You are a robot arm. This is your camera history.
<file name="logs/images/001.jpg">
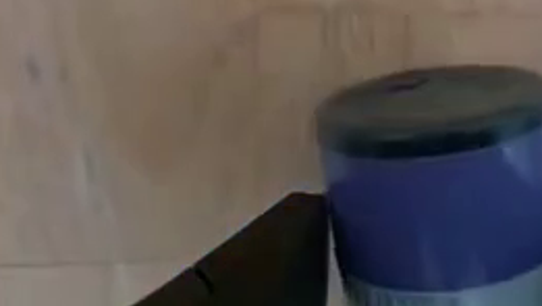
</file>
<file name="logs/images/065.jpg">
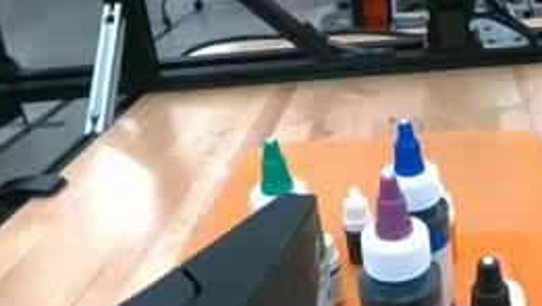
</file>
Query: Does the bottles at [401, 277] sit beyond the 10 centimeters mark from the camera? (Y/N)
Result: Y
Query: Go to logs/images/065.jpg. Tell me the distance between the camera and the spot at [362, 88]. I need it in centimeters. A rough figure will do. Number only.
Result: 72
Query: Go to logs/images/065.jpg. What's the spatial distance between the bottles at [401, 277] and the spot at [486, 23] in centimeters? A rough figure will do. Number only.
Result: 56
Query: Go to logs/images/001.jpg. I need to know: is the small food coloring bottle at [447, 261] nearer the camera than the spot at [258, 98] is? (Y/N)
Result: Y
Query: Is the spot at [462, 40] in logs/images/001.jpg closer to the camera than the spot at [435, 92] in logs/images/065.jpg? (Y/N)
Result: Y
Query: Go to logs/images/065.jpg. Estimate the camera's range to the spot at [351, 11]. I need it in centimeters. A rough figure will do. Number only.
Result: 279
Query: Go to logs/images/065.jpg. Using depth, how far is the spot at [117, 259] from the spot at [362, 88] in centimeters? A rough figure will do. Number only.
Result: 34
